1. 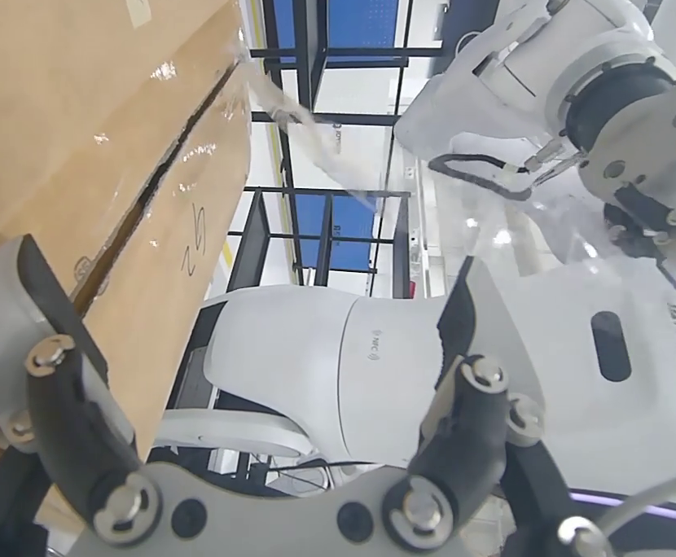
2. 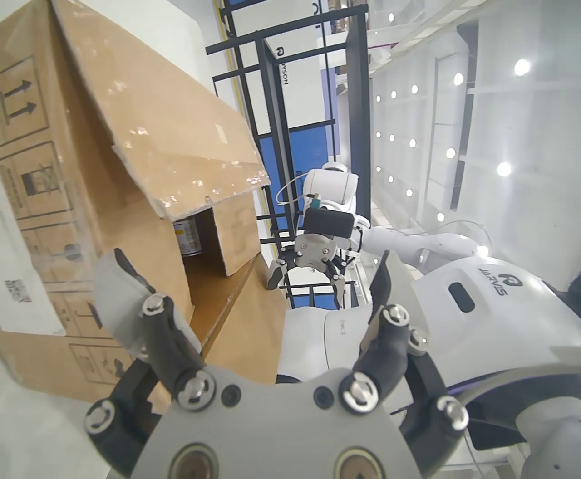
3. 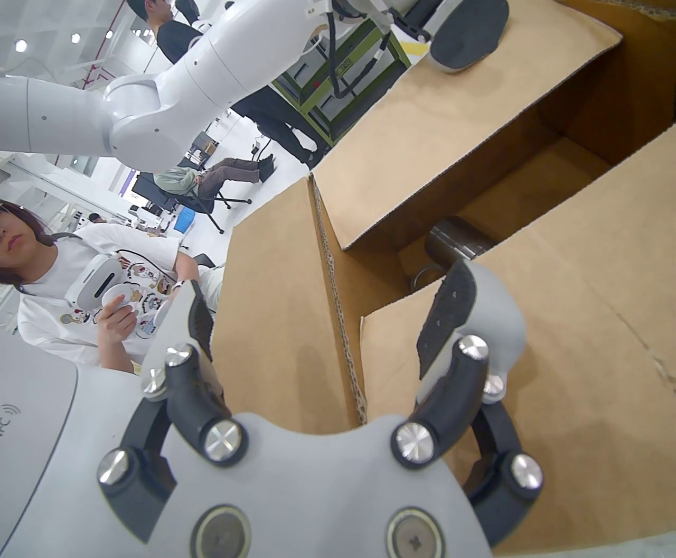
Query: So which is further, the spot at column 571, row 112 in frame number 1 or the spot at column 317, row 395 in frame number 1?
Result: The spot at column 317, row 395 in frame number 1.
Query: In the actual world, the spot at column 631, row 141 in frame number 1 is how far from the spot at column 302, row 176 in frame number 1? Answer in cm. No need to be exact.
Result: About 367 cm, straight-line.
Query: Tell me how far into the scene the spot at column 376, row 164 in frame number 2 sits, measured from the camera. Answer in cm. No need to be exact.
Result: That's 590 cm.
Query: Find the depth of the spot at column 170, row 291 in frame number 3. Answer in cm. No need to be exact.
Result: Close to 76 cm.
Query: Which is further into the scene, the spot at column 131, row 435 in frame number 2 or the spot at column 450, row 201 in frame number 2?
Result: Looks like the spot at column 450, row 201 in frame number 2.
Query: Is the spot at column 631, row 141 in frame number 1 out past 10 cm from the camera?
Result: Yes
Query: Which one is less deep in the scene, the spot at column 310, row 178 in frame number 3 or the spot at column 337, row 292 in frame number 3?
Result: Going with the spot at column 337, row 292 in frame number 3.
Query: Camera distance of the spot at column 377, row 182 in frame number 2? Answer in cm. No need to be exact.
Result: I'd estimate 598 cm.
